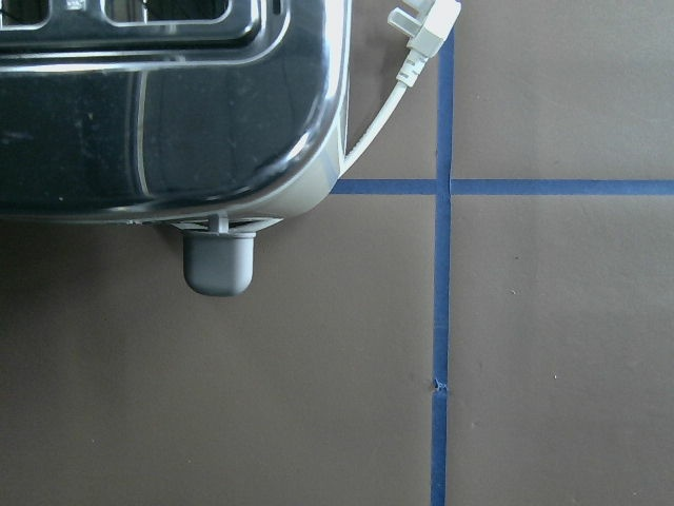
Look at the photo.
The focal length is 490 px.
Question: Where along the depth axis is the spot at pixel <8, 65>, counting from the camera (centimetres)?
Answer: roughly 14.1 cm

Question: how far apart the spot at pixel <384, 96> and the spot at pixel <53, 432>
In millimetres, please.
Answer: roughly 322 mm

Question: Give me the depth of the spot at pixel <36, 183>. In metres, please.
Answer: roughly 0.143 m

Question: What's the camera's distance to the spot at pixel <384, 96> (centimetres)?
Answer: roughly 32.1 cm

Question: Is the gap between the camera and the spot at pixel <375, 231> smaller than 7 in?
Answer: no

